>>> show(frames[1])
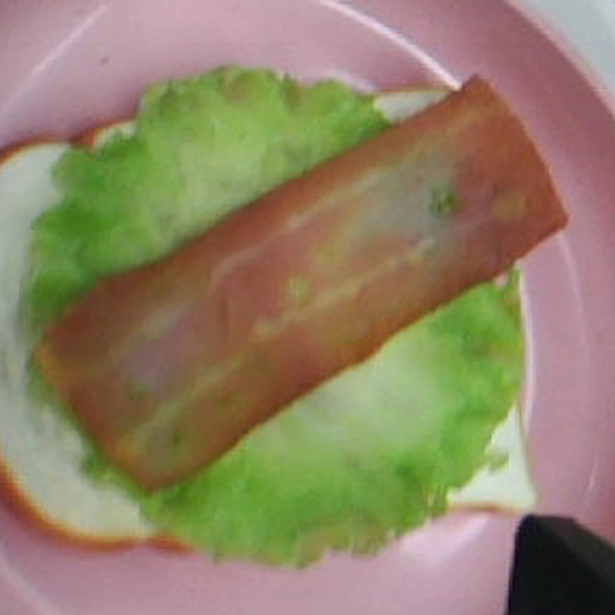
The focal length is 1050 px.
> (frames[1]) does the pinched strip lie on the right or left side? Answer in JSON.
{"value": "left"}
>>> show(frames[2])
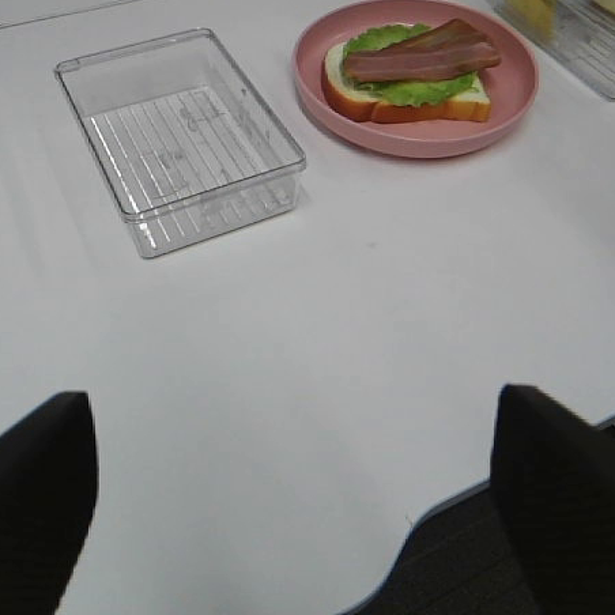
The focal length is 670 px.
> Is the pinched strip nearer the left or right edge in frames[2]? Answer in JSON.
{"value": "right"}
